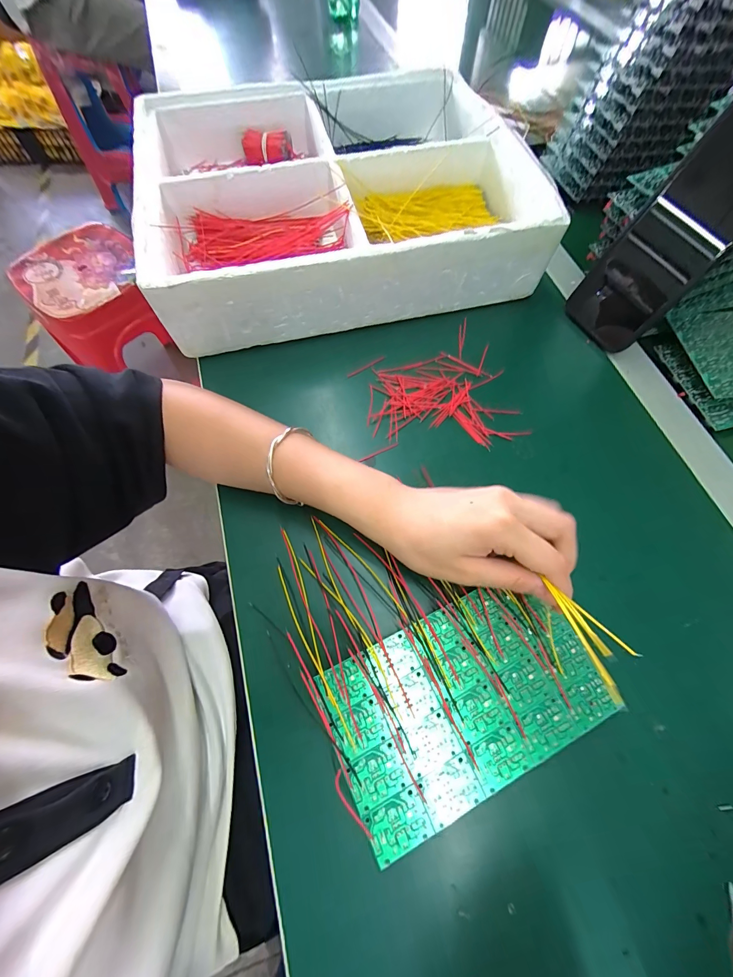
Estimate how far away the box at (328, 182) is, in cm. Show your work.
Edges: (131, 233), (558, 192)
Actual span: about 48.7 cm
Apparent span = sqrt((558 - 131)^2 + (233 - 192)^2) = 429 px
Focal length: about 350 px
Distance from the camera = focal length * actual span / apparent span = 350 * 48.7 / 429 = 39.7 cm
